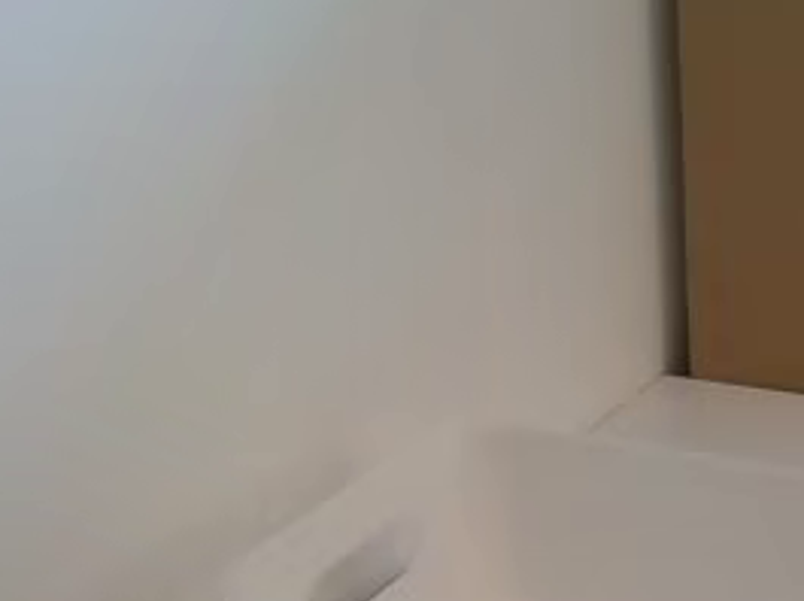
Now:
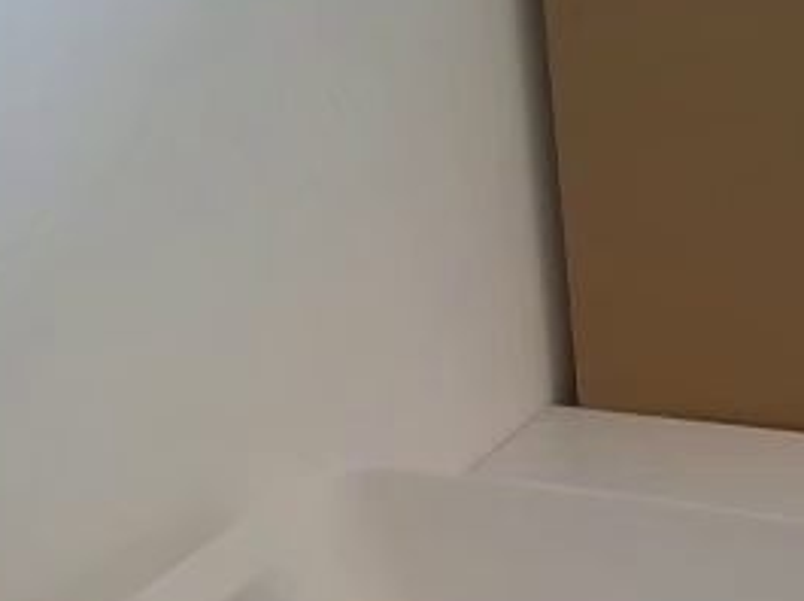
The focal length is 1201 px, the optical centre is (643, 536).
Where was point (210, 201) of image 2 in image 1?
[353, 157]
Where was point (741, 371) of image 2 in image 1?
out of view
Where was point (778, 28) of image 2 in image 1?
out of view
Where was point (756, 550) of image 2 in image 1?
out of view
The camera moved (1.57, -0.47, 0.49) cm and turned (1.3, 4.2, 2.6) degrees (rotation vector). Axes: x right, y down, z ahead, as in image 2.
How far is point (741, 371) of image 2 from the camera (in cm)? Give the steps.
Same point in image 1: out of view, so can't triangulate
Depth by eye ≈ 88.7 cm
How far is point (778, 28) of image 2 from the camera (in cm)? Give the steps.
Same point in image 1: out of view, so can't triangulate
Depth by eye ≈ 76.8 cm
